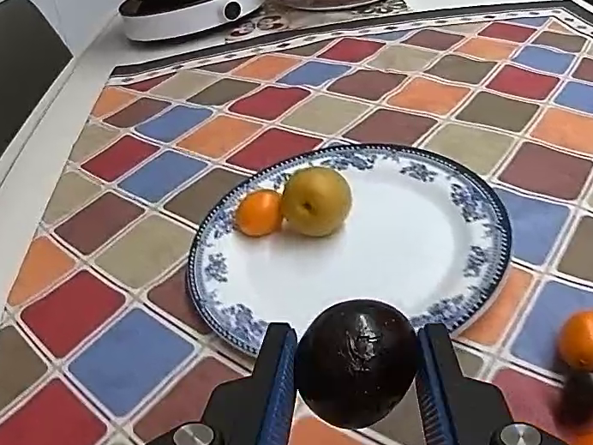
Question: Suppose the small dark fruit @ column 359, row 356 was accidentally set down in the small orange @ column 587, row 333's spot. To return it, should it go right or left in this view?
Answer: Left

Question: Which side of centre would the small orange @ column 587, row 333 appear on in a copy of this photo wrongly mirrored left-to-right once, left or right?
Answer: Left

Question: A shout from the camera bounces off each object. Which of the small dark fruit @ column 359, row 356 or the small orange @ column 587, row 333 sends its echo back slower?
Answer: The small orange

